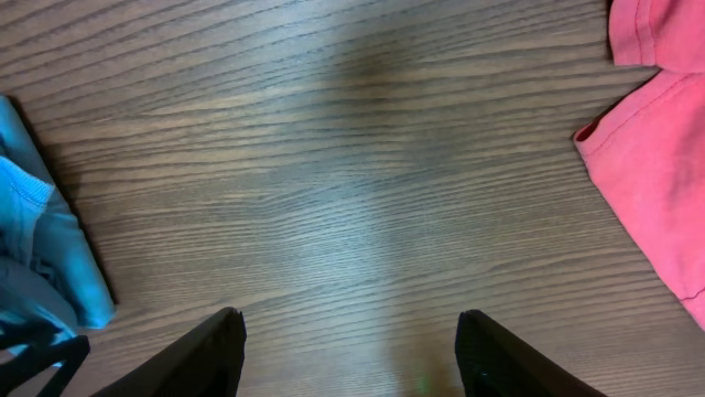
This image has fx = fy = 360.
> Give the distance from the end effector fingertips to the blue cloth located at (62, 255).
0.272 m
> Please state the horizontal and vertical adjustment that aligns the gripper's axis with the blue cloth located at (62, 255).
left: 0.215 m, then down: 0.078 m
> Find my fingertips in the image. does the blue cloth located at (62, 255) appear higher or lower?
higher
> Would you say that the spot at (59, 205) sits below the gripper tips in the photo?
no
